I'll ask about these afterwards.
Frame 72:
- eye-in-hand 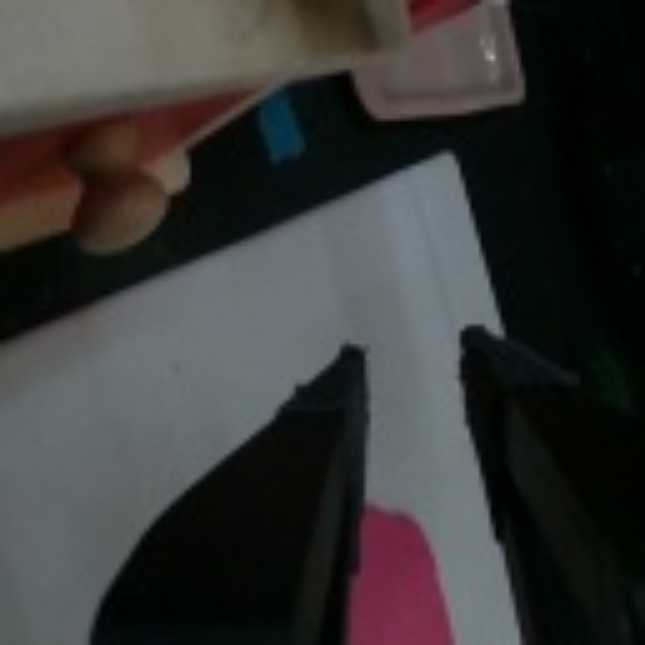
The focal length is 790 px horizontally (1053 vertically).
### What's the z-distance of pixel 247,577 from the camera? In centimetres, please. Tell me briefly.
About 8.0 centimetres.

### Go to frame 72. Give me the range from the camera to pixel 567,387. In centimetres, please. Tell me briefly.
Somewhere near 11.2 centimetres.

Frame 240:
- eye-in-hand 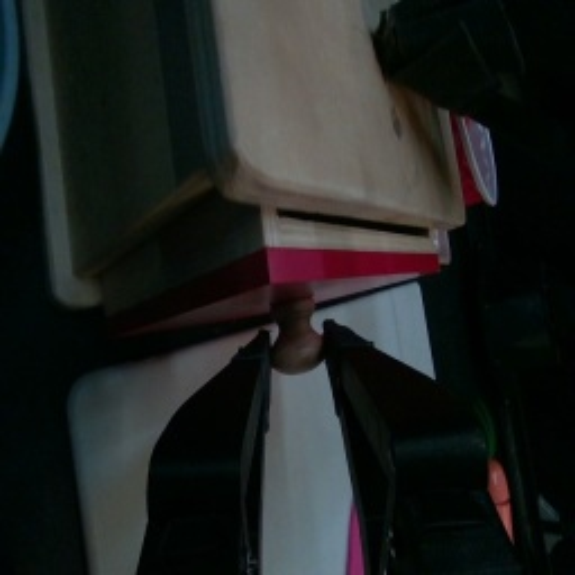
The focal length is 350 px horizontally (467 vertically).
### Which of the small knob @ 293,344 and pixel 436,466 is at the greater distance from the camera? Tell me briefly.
The small knob @ 293,344 is further.

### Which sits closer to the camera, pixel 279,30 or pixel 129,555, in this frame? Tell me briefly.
That's pixel 279,30.

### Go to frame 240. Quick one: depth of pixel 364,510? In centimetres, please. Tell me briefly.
Its depth is about 10.3 centimetres.

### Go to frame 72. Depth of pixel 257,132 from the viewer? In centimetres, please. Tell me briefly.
Looks like 27.9 centimetres.

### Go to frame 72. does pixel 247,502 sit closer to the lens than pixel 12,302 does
yes

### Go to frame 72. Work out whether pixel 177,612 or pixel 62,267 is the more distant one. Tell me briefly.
Farther: pixel 62,267

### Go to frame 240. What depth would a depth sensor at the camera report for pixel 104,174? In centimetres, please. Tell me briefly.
Roughly 10.1 centimetres from the viewpoint.

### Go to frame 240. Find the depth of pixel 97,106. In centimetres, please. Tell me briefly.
It's about 10.1 centimetres away.

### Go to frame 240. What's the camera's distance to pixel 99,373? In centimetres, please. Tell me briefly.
Maybe 11.7 centimetres.

